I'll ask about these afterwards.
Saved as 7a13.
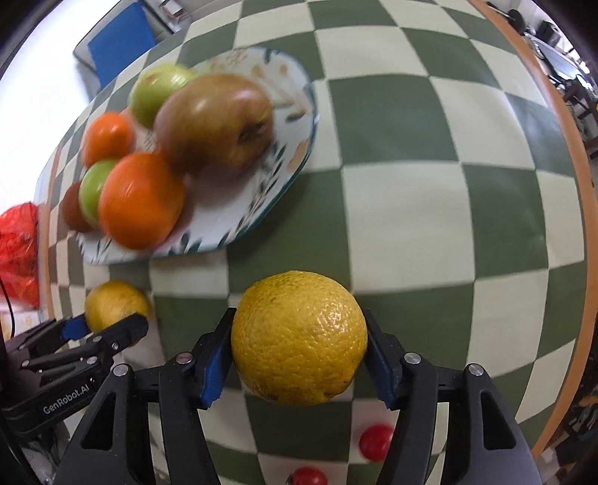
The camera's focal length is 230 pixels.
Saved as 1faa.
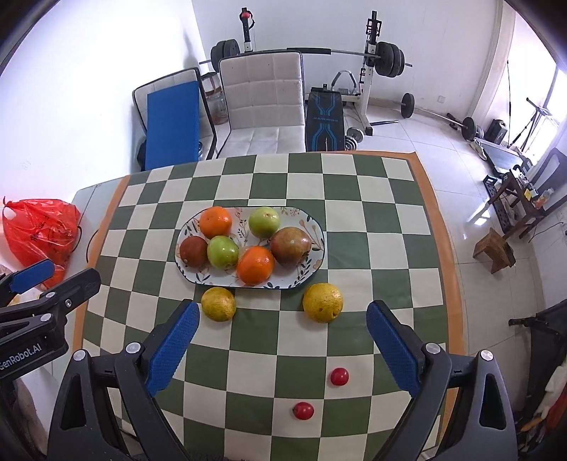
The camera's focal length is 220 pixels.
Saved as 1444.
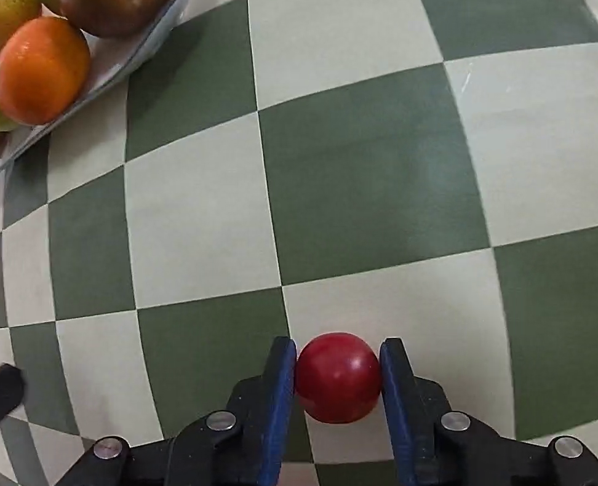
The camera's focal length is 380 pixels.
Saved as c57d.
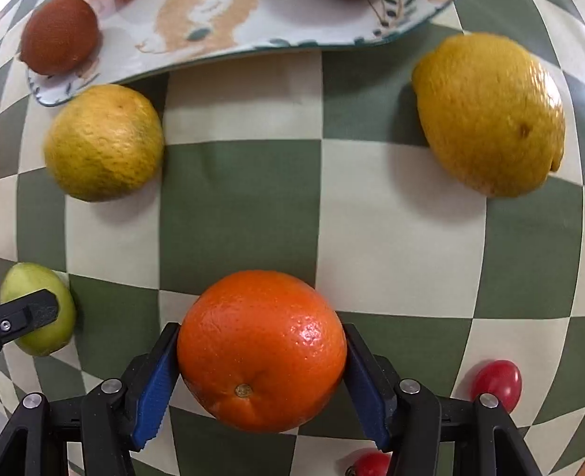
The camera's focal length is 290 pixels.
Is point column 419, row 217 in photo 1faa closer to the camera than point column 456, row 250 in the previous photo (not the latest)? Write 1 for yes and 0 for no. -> 0
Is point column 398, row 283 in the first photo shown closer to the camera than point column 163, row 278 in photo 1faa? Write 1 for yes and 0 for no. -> 1
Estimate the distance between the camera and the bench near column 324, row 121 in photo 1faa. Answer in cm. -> Approximately 142.7 centimeters.
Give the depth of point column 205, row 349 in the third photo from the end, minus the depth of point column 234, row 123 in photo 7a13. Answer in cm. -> 23.3 centimeters.
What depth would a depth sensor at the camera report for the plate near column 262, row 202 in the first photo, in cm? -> Approximately 11.5 centimeters.
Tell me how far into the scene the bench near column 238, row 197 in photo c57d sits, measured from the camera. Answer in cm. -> Approximately 12.8 centimeters.
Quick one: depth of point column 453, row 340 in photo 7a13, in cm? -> Approximately 11.1 centimeters.
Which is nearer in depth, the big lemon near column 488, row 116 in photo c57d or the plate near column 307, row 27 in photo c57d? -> The big lemon.
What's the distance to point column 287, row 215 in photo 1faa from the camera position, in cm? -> Approximately 40.4 centimeters.
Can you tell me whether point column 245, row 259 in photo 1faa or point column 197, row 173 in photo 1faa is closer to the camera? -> Point column 245, row 259 in photo 1faa.
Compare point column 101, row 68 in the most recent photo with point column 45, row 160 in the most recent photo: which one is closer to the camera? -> Point column 45, row 160 in the most recent photo.
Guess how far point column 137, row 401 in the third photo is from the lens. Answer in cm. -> Approximately 16.9 centimeters.
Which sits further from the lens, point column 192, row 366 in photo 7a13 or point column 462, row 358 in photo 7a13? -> Point column 462, row 358 in photo 7a13.
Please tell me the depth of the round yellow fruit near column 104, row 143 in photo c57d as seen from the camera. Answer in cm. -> Approximately 8.7 centimeters.
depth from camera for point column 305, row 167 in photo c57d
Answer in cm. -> Approximately 12.3 centimeters.
